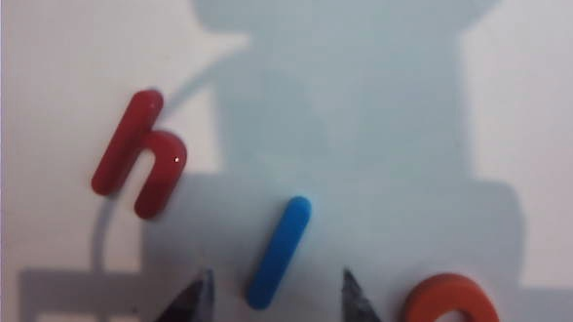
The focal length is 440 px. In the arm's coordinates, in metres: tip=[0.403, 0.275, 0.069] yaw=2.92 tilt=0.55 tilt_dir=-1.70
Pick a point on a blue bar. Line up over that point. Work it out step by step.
Blue bar: at (279, 250)
Going straight down, the gripper lands at: (291, 242)
Error right in the picture ≈ -0.004 m
Error up in the picture ≈ -0.002 m
Picture right, in the arm's axes = (cos(yaw), sin(yaw)) = (cos(2.92), sin(2.92)) = (-0.976, 0.220)
Picture up, in the arm's axes = (-sin(yaw), cos(yaw)) = (-0.220, -0.976)
Move = error right × picture right + error up × picture up = -0.004 × (-0.976, 0.220) + (-0.002) × (-0.220, -0.976) = (0.004, 0.001) m
Goal = tip + move = (0.403, 0.275) + (0.004, 0.001) = (0.407, 0.276) m
Length of the move = √(0.004² + 0.001²) = 0.004 m
Lined up before the move (within 0.02 m)? 0.004 < 0.02, so yes
